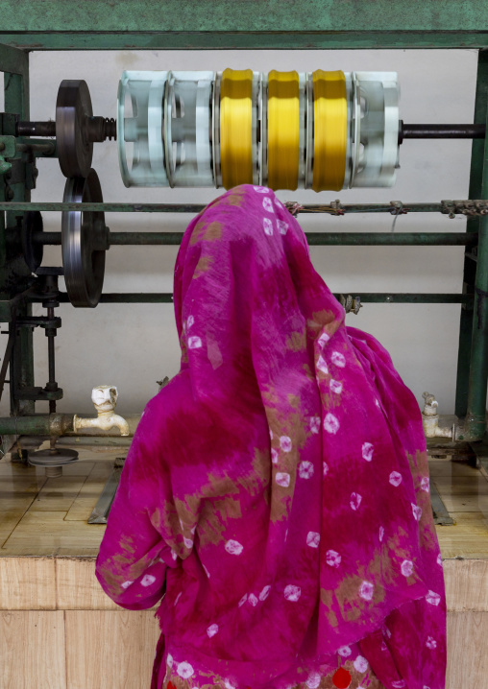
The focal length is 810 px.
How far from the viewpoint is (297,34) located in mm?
1980

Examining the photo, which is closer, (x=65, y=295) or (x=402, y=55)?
(x=65, y=295)

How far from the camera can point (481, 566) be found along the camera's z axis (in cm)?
197

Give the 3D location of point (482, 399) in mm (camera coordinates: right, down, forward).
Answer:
(657, 152, 2230)

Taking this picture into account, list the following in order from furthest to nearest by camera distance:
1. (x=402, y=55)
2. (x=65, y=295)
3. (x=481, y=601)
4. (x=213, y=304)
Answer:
(x=402, y=55) > (x=65, y=295) > (x=481, y=601) > (x=213, y=304)

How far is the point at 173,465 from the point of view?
1220mm

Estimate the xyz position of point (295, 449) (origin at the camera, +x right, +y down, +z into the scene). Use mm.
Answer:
(77, 158, 1219)

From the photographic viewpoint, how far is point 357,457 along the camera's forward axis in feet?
4.15

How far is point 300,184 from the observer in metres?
2.11

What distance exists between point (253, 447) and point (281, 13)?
113cm

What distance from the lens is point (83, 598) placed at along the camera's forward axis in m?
1.99

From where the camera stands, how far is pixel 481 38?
201 centimetres

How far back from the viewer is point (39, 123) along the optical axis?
2.17 meters

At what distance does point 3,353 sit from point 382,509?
2.35 m

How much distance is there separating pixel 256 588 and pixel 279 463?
0.23 metres

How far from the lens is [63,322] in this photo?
336 cm

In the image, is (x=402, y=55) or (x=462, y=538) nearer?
(x=462, y=538)

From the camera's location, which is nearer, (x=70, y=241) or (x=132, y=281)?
(x=70, y=241)

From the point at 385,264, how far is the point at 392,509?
2.00m

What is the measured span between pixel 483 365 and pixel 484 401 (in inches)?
4.1

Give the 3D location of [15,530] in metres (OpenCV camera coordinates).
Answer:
(-0.60, 0.49, 2.12)

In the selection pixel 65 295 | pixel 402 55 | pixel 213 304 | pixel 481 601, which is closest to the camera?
pixel 213 304

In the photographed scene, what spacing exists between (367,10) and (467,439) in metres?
1.17
